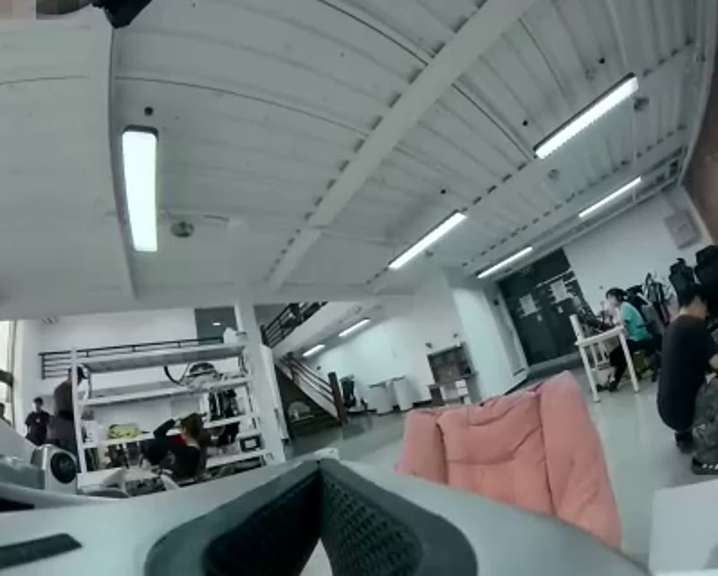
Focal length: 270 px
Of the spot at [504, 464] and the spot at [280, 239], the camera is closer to the spot at [504, 464].
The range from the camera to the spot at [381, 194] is two hundred seventy-one centimetres.
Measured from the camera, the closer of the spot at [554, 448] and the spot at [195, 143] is the spot at [554, 448].
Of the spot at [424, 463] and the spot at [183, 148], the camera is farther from the spot at [183, 148].
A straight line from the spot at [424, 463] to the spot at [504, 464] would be twenty-six centimetres long.
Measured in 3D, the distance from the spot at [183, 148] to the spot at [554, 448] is two hundred thirty-four centimetres.
